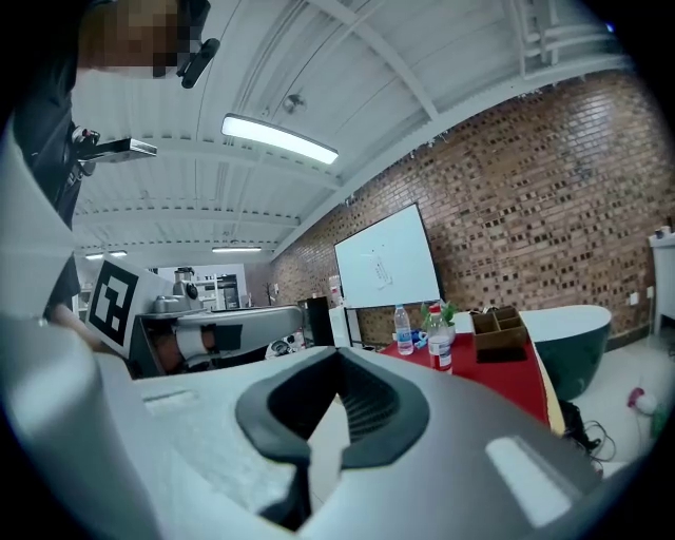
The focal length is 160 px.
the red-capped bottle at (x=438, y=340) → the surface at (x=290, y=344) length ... 3.30 m
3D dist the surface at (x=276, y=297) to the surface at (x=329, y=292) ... 2.97 m
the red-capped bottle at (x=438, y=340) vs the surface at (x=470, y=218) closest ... the red-capped bottle at (x=438, y=340)
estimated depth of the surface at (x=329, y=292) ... 2.87 m
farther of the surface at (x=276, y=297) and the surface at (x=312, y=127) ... the surface at (x=276, y=297)
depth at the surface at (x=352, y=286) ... 1.98 m
